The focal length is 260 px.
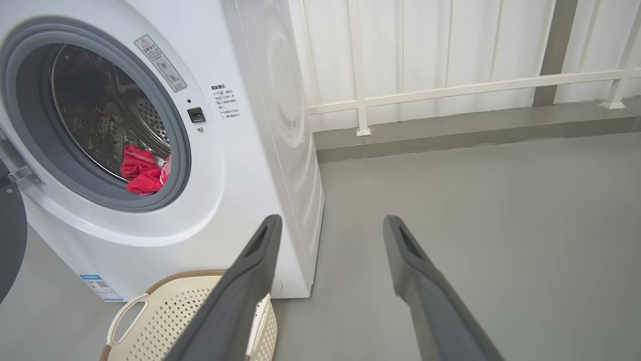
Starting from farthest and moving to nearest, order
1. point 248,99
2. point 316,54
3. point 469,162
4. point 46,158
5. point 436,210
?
point 316,54
point 469,162
point 436,210
point 46,158
point 248,99

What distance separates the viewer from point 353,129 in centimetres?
144.2

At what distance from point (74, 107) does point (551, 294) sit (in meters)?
1.150

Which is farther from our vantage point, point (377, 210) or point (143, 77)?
point (377, 210)

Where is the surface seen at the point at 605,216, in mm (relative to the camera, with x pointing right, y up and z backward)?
(816, -101, -680)

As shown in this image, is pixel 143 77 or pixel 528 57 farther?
pixel 528 57

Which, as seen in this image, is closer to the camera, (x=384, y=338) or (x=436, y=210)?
(x=384, y=338)

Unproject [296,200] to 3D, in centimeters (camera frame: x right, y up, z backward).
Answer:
(-5.4, -4.5, -56.3)

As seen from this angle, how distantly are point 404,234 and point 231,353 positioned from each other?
68mm

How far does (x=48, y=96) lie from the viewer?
0.491 m

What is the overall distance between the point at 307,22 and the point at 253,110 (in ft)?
3.351

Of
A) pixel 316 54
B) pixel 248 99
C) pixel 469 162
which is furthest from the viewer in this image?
pixel 316 54

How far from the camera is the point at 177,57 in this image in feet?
1.214

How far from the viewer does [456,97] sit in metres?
1.357

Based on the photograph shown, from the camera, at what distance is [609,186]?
0.785m

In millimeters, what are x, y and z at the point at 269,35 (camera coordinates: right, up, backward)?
(-95, 267, -495)

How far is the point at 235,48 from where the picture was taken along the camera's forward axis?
35.3cm

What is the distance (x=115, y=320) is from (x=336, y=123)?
4.077ft

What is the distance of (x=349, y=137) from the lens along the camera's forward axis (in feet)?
4.433

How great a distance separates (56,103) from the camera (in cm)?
51.0

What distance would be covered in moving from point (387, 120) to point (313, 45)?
1.781 feet

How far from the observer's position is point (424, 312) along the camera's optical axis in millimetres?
65

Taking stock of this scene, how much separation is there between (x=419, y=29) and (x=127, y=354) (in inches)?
57.89
